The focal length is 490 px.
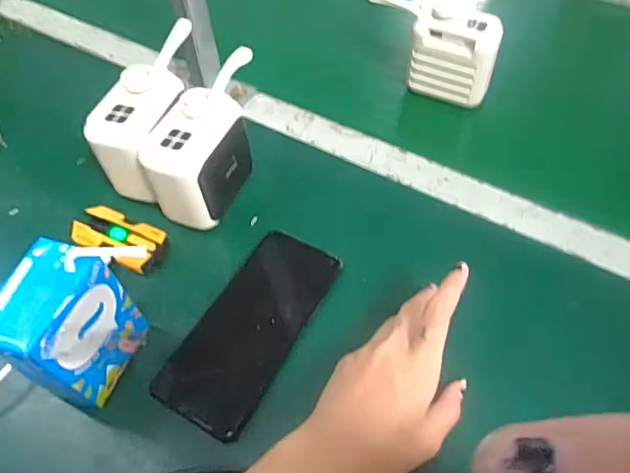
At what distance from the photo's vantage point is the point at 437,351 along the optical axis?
0.310 metres

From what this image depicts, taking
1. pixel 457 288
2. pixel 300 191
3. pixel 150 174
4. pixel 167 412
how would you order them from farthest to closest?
pixel 300 191 → pixel 150 174 → pixel 167 412 → pixel 457 288

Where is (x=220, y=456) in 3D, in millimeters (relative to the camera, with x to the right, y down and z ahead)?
(-61, 142, 348)

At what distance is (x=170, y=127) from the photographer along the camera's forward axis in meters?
0.395

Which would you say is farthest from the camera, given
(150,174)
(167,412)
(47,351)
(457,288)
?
(150,174)

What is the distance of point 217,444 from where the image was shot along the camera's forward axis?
0.352 metres

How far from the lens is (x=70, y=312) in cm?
30.4

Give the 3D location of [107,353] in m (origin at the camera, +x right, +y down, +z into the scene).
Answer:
(-0.137, 0.076, 0.354)

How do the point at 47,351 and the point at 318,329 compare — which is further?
the point at 318,329

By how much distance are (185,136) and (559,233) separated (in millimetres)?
333

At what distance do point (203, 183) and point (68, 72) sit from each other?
1.014ft

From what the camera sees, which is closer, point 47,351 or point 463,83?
point 47,351

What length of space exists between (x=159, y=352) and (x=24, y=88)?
14.83 inches

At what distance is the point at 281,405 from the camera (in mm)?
361

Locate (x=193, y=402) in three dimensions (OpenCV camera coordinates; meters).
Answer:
(-0.083, 0.113, 0.367)

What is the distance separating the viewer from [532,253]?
1.381 feet

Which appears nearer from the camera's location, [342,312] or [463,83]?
[342,312]

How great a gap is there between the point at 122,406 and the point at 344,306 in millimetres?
169

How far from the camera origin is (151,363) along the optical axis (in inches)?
15.02

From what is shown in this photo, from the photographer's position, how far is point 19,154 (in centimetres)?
50.6

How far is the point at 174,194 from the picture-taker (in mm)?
408

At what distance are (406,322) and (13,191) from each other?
38.7cm

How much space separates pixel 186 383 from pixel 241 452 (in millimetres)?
62
